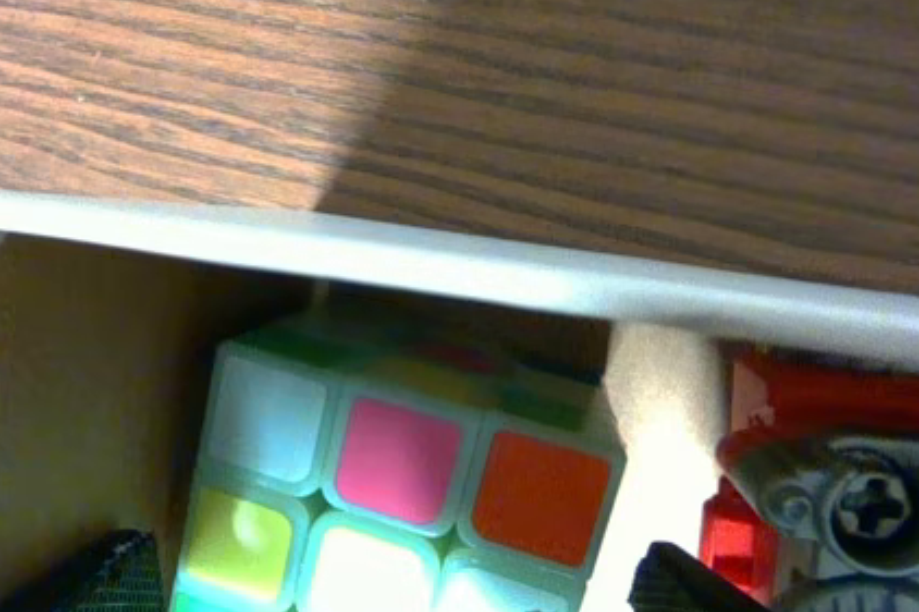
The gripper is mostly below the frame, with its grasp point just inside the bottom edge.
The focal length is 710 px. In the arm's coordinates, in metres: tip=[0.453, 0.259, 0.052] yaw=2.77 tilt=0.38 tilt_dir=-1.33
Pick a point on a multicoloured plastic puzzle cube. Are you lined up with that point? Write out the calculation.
Multicoloured plastic puzzle cube: pixel (410, 467)
Where the gripper would land: (390, 594)
Gap right in the image ≈ 0.003 m
Gap up in the image ≈ 0.018 m
Image right, in the arm's axes = (cos(yaw), sin(yaw)) = (cos(2.77), sin(2.77)) = (-0.932, 0.363)
Image up, in the arm's axes = (-sin(yaw), cos(yaw)) = (-0.363, -0.932)
Move = gap right × image right + gap up × image up = 0.003 × (-0.932, 0.363) + 0.018 × (-0.363, -0.932) = (-0.009, -0.016) m
New position = tip + move = (0.453, 0.259) + (-0.009, -0.016) = (0.444, 0.243) m
Length of the move = √((-0.009)² + (-0.016)²) = 0.018 m
Lined up (within 0.02 m)? 0.018 < 0.02, so yes
